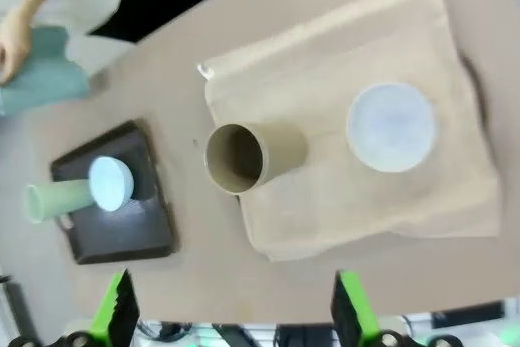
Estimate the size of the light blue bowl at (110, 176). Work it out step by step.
Physical size ≈ 11.4 cm
Edge pixels: (111, 157), (111, 211)
Size in the image = 211 − 157 = 54 px
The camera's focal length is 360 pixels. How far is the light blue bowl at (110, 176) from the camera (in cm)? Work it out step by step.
Distance = focal length × physical size / size in the image = 360 × 11.4 / 54 = 76.0 cm
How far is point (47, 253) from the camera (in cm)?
279.8
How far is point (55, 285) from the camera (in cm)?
283.3
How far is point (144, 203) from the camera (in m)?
0.750
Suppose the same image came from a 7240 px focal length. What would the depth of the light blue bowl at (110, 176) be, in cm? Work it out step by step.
Distance = focal length × physical size / size in the image = 7240 × 11.4 / 54 = 1528.4 cm
